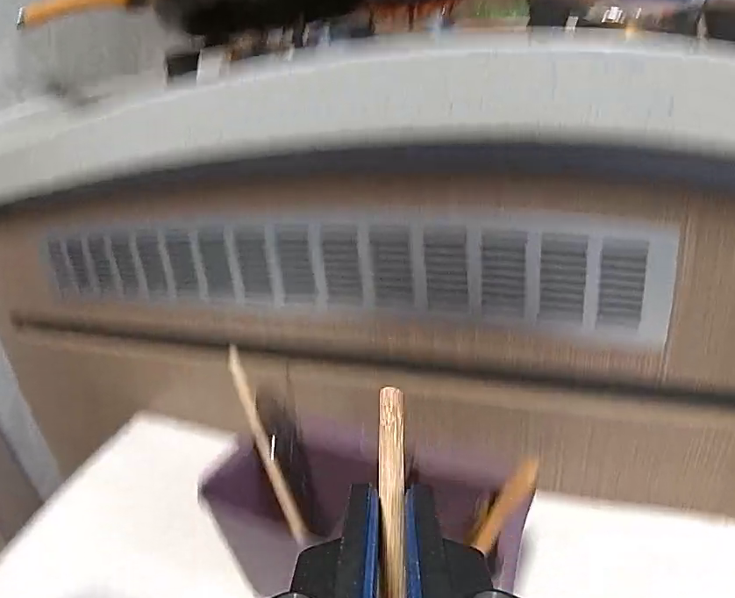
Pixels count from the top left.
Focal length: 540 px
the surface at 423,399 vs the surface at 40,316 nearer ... The surface at 423,399
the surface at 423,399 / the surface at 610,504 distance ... 16.7 centimeters
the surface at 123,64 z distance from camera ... 79.7 centimeters
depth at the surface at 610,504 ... 35.9 centimeters
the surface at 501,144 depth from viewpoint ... 29.4 centimeters
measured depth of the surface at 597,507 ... 36.0 centimeters
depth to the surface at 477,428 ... 38.3 centimeters
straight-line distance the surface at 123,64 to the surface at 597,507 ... 92.6 centimeters
